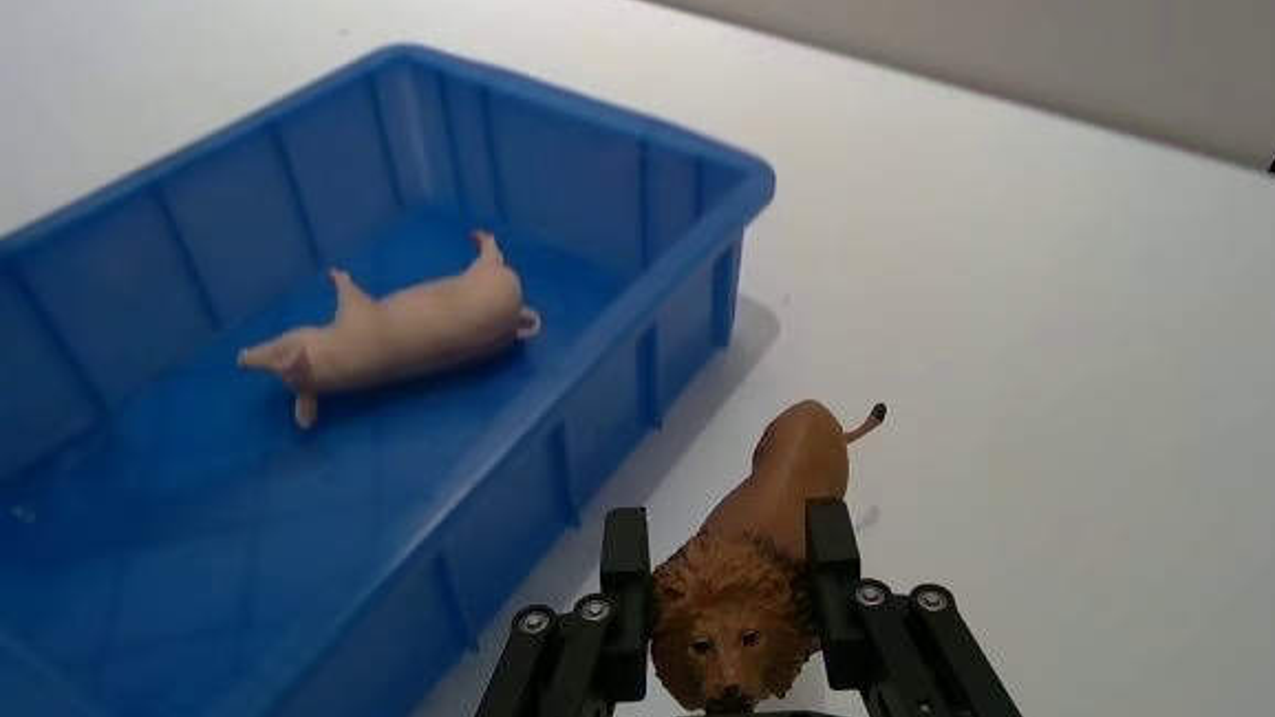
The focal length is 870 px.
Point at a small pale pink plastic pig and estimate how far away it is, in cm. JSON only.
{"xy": [457, 320], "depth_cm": 28.5}
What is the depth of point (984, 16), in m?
0.503
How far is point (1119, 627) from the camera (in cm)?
24.7
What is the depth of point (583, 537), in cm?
25.8
